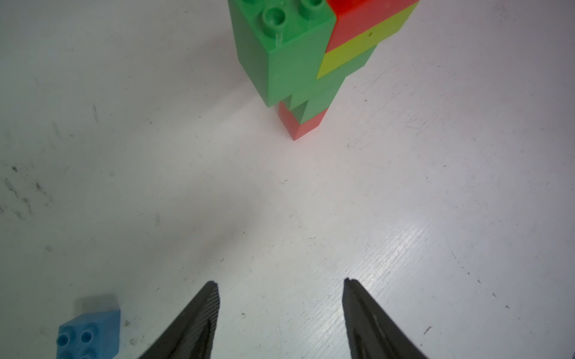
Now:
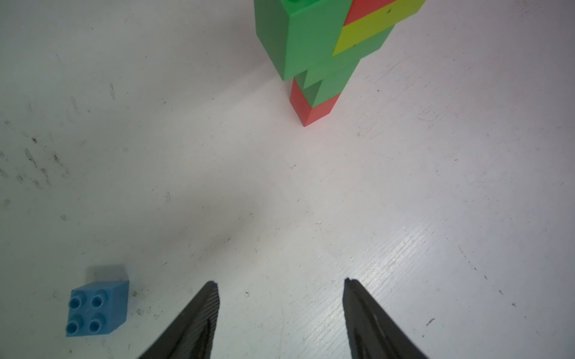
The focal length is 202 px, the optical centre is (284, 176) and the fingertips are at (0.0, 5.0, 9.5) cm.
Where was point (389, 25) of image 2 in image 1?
[371, 46]
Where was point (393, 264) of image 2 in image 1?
[389, 274]
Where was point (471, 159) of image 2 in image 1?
[460, 165]
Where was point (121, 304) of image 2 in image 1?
[113, 336]
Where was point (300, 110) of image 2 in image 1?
[289, 125]
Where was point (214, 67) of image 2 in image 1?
[200, 85]
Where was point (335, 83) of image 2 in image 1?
[321, 101]
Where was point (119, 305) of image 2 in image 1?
[110, 337]
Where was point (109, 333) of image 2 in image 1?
out of view
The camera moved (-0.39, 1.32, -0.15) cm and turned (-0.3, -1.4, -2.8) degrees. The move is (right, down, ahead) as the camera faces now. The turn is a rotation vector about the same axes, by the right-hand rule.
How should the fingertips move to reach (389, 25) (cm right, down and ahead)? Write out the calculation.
Same point in image 1: (371, 46)
Lens distortion: small
Corrected for the turn = (371, 46) rotated by (0.3, 1.4, 2.8) degrees = (384, 48)
Shift in y = 48 - 25 = 23 px
Pixels from centre = 48 - 176 = -128 px
Depth = (focal length * move down - pixels from centre * move ahead) / shift = (202 * 1.32 - (-128) * (-0.15)) / 23 = (266.64 - 19.2) / 23 = 247.44 / 23 = 10.8 cm
Right of the camera: about 5.6 cm
Down from the camera: about -7.6 cm
From the fingertips = (right, down, depth) - fingertips = (5.6, -7.6, 10.8) - (0.0, 5.0, 9.5) = (5.6, -12.6, 1.3) cm
Would the fingertips close on that exact spot? no
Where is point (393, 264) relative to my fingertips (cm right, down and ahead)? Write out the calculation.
Same point in image 1: (389, 274)
Lens distortion: small
Corrected for the turn = (389, 274) rotated by (0.3, 1.4, 2.8) degrees = (390, 279)
Shift in y = 279 - 264 = 15 px
Pixels from centre = 279 - 176 = 103 px
Depth = (focal length * move down - pixels from centre * move ahead) / shift = (202 * 1.32 - 103 * (-0.15)) / 15 = (266.64 - (-15.45)) / 15 = 282.09 / 15 = 18.8 cm
Right of the camera: about 10.2 cm
Down from the camera: about 7.7 cm
From the fingertips = (right, down, depth) - fingertips = (10.2, 7.7, 18.8) - (0.0, 5.0, 9.5) = (10.2, 2.7, 9.3) cm
Would the fingertips close on that exact spot? no
